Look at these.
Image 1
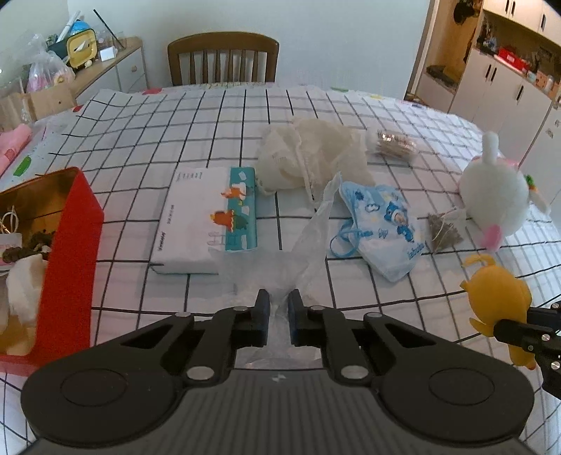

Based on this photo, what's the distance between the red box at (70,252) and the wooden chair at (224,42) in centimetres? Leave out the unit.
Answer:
98.9
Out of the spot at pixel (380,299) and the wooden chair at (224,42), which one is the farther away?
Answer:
wooden chair at (224,42)
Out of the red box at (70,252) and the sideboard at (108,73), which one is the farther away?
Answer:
sideboard
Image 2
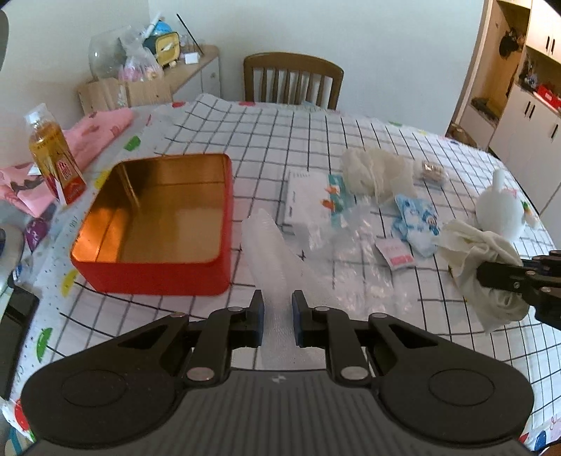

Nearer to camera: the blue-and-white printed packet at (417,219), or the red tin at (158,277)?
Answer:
red tin
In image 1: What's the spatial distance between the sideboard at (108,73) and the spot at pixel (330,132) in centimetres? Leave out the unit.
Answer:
75.1
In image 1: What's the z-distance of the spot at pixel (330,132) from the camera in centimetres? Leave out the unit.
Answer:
28.4
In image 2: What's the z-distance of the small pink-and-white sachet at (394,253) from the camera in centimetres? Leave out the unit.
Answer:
31.9
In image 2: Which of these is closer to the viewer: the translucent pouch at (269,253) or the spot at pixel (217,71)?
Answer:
translucent pouch at (269,253)
